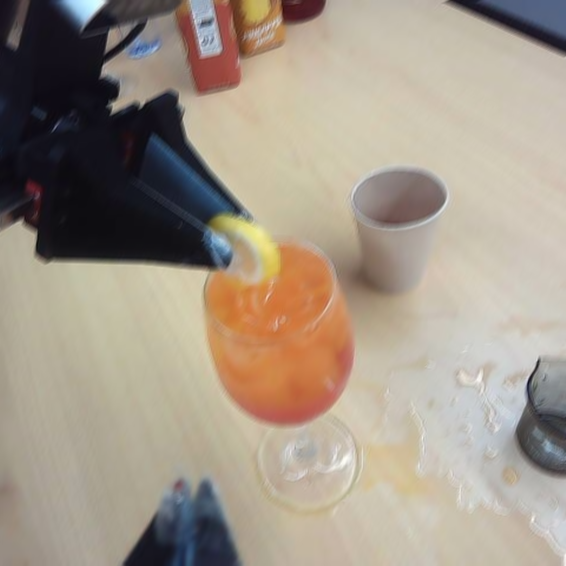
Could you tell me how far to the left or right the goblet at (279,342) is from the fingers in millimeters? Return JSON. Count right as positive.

{"right_mm": 22}

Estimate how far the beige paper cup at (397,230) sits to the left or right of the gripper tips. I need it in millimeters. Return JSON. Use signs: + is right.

{"right_mm": 121}

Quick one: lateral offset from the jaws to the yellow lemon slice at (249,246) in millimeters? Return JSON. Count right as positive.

{"right_mm": 8}

